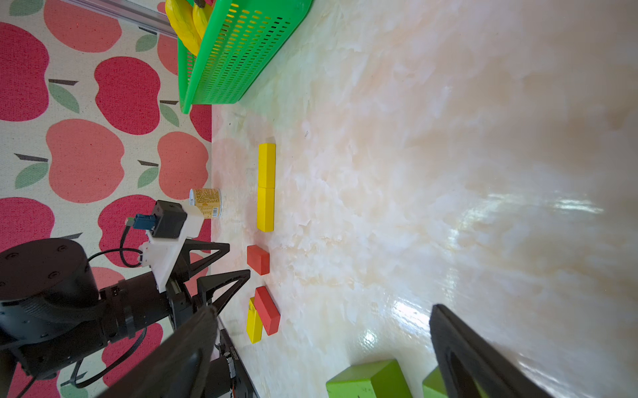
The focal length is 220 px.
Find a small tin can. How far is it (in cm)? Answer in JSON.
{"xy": [206, 202], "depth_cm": 55.7}
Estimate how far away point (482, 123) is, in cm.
12.4
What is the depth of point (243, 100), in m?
0.442
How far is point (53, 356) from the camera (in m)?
0.212
